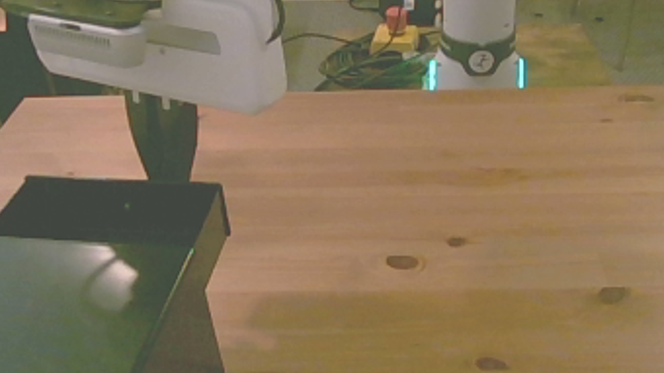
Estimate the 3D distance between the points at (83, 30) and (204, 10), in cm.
11.1
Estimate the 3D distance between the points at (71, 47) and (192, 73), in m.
0.107
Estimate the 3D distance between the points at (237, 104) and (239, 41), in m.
0.043
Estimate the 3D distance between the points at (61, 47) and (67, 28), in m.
0.018
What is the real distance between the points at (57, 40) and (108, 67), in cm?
4.8
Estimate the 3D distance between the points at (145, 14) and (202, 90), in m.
0.062
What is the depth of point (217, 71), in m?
0.491
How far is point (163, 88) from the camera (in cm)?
52.0
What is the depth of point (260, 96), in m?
0.487
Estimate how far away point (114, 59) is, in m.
0.530
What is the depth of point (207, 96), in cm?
50.3
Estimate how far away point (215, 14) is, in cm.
47.4
